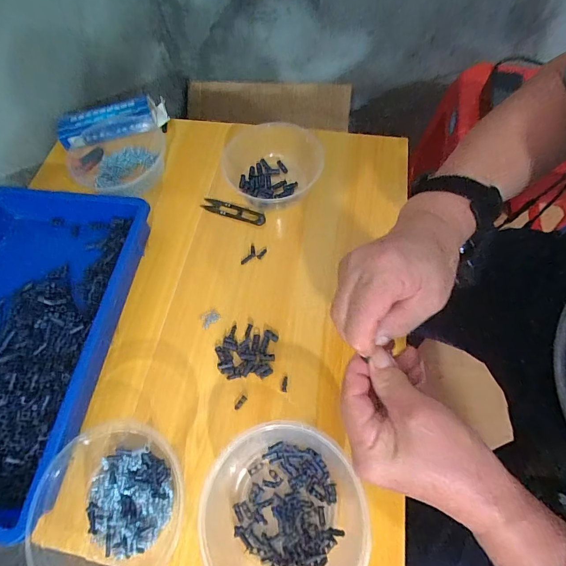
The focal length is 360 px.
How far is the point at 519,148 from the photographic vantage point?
32.2 centimetres

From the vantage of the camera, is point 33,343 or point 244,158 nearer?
point 33,343

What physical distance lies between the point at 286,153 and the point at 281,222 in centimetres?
11.3

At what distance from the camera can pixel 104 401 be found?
420mm

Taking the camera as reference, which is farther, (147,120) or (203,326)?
(147,120)

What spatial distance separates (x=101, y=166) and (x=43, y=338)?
0.899 ft

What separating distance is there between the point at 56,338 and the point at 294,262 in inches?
12.31

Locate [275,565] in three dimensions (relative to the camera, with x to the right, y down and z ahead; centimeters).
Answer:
(-0.8, 25.7, 35.6)

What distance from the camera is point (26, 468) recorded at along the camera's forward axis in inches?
14.58

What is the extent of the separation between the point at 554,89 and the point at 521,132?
0.046 m

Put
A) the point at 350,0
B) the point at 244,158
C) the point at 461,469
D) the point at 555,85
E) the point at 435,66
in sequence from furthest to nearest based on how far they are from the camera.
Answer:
the point at 435,66
the point at 350,0
the point at 244,158
the point at 555,85
the point at 461,469

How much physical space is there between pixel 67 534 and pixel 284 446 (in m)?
0.228

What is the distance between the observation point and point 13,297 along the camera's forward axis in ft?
1.485

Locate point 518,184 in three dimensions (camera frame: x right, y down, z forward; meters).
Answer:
(0.224, -0.095, 0.337)

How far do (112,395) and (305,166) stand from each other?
40.4 cm

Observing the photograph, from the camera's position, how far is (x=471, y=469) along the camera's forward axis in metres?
0.230

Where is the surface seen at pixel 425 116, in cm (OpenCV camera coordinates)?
(41.5, -48.9, 101.1)

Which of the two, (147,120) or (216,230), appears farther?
(147,120)

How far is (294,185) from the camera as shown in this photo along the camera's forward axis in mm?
526

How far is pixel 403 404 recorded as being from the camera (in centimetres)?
25.0

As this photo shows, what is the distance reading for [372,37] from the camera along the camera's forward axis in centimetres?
83.2

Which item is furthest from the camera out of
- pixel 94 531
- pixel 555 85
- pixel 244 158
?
pixel 244 158

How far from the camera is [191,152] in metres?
0.565
